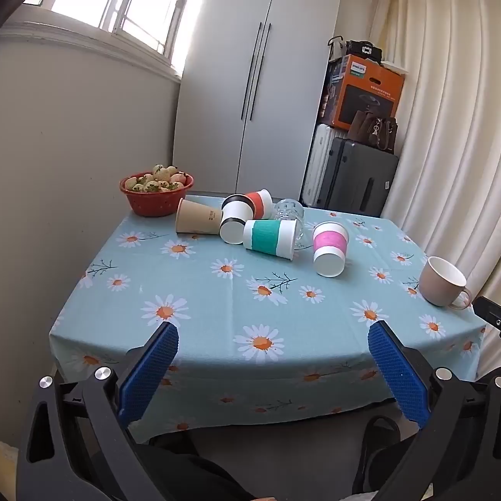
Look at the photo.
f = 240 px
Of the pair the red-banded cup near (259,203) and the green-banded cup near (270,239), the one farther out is the red-banded cup.
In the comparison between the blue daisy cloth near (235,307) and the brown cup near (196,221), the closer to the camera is the blue daisy cloth.
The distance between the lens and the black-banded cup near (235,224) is 43.4 cm.
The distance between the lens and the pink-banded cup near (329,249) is 40.1 cm.
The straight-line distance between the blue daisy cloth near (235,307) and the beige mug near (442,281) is 37.2 cm.
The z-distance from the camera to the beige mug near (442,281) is 36.7 cm.
